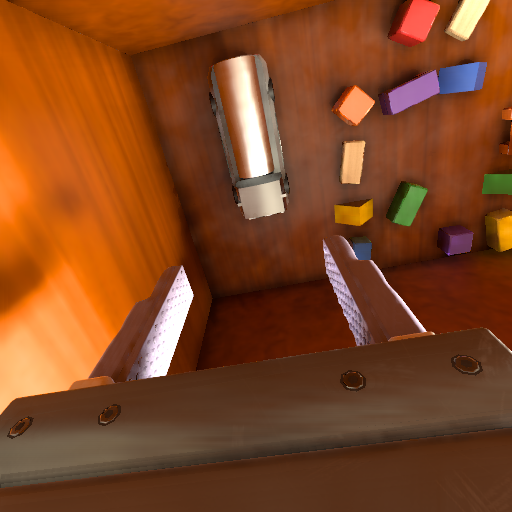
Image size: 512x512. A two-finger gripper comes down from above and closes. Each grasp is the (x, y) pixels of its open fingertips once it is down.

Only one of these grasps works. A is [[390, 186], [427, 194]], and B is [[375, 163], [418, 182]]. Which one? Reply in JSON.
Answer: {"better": "A", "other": "finger_hits_object"}

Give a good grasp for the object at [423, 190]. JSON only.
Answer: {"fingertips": [[377, 215], [430, 189]]}

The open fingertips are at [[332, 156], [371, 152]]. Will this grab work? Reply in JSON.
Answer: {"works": true}

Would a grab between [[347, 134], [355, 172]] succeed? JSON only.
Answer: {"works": false, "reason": "finger_hits_object"}

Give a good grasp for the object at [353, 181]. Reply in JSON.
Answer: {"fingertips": [[332, 162], [369, 161]]}

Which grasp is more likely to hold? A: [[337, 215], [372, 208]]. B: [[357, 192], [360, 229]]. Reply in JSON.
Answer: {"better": "B", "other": "slips"}

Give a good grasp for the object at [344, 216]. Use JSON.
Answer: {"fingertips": [[354, 195], [355, 227]]}

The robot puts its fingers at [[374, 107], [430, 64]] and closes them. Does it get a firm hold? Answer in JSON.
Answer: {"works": true}

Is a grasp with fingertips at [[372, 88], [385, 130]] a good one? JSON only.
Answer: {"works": false, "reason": "blocked"}

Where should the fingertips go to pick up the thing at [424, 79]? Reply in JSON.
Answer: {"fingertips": [[400, 73], [408, 113]]}

